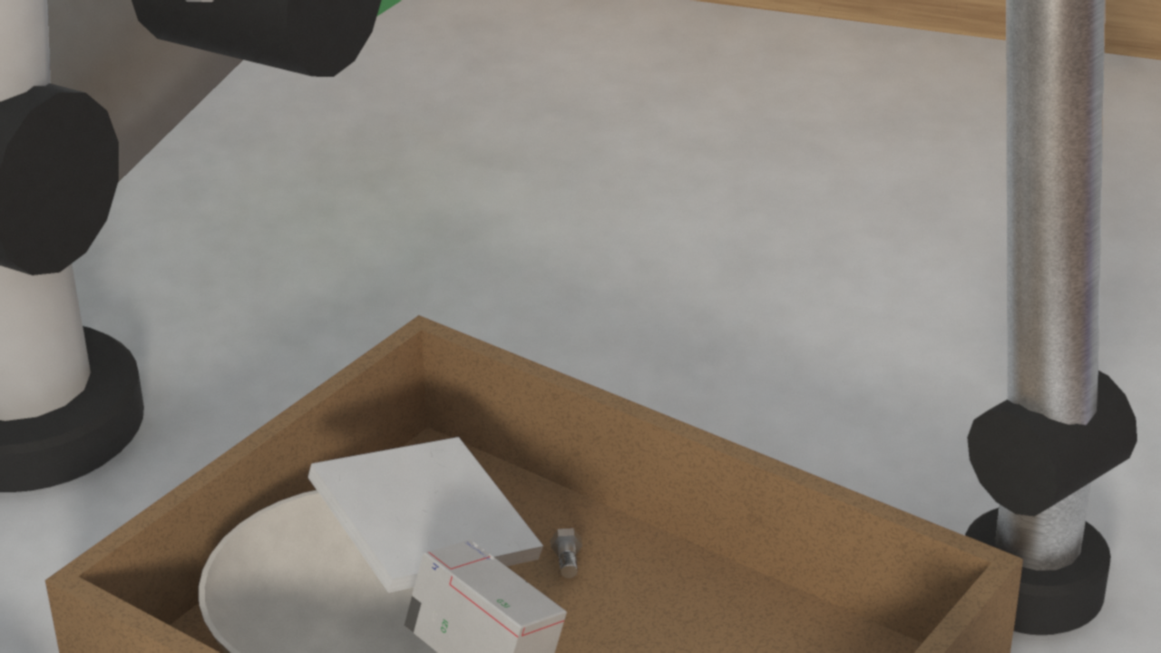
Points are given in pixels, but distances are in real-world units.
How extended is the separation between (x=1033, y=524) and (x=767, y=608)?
15.2 cm

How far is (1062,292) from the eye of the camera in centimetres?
105.6

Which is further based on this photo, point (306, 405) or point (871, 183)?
point (871, 183)

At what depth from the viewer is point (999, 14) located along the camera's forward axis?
1747mm

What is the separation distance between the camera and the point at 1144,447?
1.29 meters

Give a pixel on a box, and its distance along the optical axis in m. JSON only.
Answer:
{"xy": [479, 605], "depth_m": 1.024}

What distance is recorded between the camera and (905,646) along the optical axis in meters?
1.14

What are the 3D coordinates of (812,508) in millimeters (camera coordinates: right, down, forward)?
(125, 98, 1145)

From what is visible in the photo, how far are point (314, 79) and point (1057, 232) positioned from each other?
0.82 metres

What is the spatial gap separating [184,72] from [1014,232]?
0.98m

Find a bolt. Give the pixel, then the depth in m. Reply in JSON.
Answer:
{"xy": [567, 550], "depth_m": 1.191}

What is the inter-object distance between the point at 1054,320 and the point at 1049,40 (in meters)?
0.15

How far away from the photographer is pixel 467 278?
1459 mm

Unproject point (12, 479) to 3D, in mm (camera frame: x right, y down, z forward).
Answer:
(-336, 90, 1257)

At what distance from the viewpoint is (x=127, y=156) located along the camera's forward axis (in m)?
1.77

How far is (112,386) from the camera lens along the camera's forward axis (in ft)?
4.25

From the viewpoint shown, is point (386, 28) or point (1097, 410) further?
point (386, 28)

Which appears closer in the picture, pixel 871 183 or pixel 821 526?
pixel 821 526

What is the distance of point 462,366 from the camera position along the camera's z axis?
1.26m
